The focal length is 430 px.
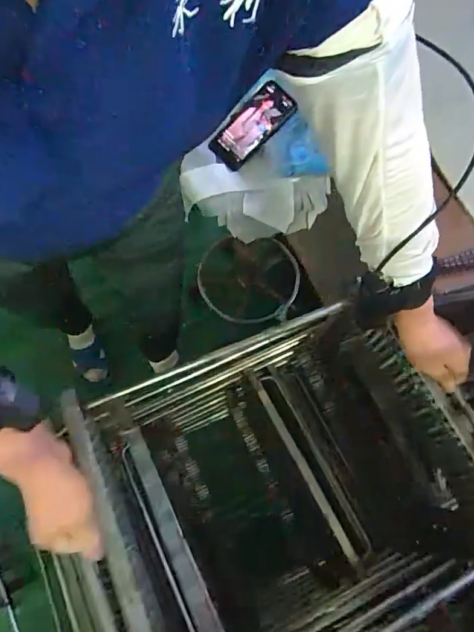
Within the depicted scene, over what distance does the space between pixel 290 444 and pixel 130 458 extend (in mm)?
282

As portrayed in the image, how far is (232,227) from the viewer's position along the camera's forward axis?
2.563 ft

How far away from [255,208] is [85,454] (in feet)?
1.646

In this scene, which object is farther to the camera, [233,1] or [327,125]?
[327,125]

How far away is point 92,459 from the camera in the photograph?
0.487m

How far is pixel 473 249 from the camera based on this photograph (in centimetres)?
124.4

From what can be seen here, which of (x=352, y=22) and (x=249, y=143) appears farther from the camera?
(x=249, y=143)

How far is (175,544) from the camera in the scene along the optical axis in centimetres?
67.9

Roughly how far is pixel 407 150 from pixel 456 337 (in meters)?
0.263

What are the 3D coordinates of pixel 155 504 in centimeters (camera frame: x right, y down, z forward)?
(-13.5, 31.1, 70.5)

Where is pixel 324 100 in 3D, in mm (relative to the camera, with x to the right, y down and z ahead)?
(67, -166, 331)

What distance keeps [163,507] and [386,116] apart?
2.116 feet

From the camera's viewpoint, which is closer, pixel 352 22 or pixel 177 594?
pixel 352 22

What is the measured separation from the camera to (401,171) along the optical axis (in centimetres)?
39.3

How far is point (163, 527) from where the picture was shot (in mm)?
690

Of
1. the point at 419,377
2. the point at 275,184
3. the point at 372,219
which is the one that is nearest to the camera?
the point at 372,219

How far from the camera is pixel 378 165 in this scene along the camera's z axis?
0.381 m

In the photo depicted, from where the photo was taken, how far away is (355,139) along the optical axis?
0.361 metres

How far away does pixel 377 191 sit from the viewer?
40.7 cm

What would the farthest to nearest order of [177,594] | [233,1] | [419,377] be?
[177,594] → [419,377] → [233,1]

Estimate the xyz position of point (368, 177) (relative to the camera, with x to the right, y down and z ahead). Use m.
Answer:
(0.122, -0.128, 0.397)

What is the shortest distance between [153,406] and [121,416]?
0.184 ft

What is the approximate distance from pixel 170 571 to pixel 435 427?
453 mm
